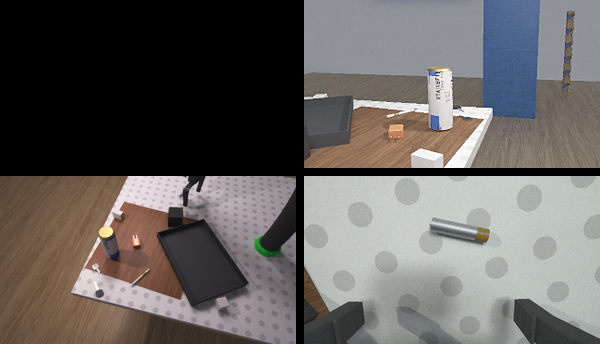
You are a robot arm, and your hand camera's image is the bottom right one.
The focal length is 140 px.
(1) How far does the camera sit from the spot at pixel (448, 287)?
Solution: 12.5 cm
(2) Please give distance of the spot at pixel (336, 332) from the battery at (459, 229).
Solution: 9.7 cm
(3) Give me the direct distance from the spot at pixel (448, 287) to the spot at pixel (483, 244).
Solution: 4.7 cm
